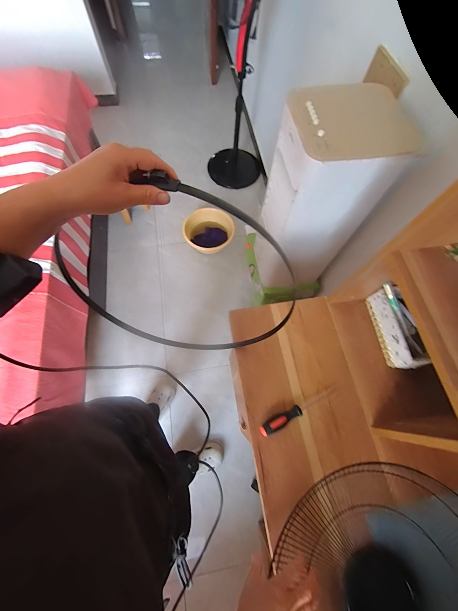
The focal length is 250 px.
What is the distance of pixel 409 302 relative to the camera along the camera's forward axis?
1.426 ft

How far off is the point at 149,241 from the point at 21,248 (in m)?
1.336

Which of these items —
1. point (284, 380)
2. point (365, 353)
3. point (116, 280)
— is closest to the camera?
point (284, 380)

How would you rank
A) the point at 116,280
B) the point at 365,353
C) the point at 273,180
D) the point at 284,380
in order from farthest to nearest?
the point at 116,280
the point at 273,180
the point at 365,353
the point at 284,380

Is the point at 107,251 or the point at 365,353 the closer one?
the point at 365,353

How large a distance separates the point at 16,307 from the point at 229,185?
58.80 inches

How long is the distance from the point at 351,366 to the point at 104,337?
109.8 centimetres

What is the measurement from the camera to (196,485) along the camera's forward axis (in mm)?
1063

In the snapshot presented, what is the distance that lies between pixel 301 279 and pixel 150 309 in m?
0.846

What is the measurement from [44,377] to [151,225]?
3.506ft

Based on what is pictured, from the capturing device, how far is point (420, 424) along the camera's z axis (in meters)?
0.534

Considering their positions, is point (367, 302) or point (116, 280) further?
point (116, 280)

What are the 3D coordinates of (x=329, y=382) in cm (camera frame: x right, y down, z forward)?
(23.9, 18.5, 59.5)

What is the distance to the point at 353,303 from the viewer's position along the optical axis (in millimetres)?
677

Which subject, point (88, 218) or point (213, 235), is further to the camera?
point (213, 235)

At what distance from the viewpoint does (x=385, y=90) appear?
64.9 cm

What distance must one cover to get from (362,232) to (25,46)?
239.5cm

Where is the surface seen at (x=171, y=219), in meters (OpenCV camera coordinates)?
(-0.361, -0.545, 1.576)

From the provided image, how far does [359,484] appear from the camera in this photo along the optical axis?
1.635ft

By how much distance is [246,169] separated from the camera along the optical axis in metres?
1.747

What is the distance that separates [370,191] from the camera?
0.654 m

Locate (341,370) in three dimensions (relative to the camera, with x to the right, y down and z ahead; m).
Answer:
(0.275, 0.158, 0.608)

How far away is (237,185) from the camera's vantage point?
5.831ft
